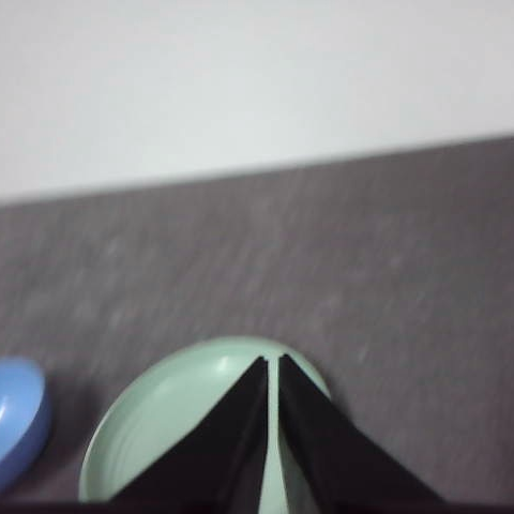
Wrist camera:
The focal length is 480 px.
Side offset from my fingertips to the green plate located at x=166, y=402?
A) 0.094 meters to the right
B) 0.094 meters to the left
B
Per the end effector's camera, does it need to go up or down to point at the green plate?
A) down
B) up
A
What's the distance to the green plate from the camera position?
A) 0.226 meters
B) 0.436 meters
B
